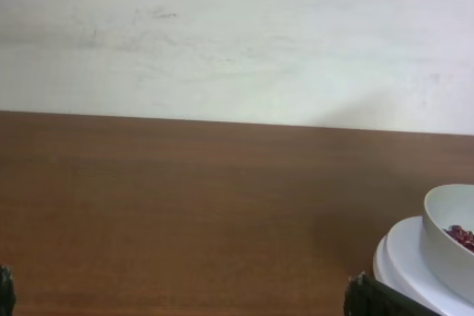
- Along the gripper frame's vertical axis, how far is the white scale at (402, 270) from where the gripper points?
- 0.128 m down.
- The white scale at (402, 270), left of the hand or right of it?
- Right.
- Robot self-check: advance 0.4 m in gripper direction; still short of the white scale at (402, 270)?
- No.
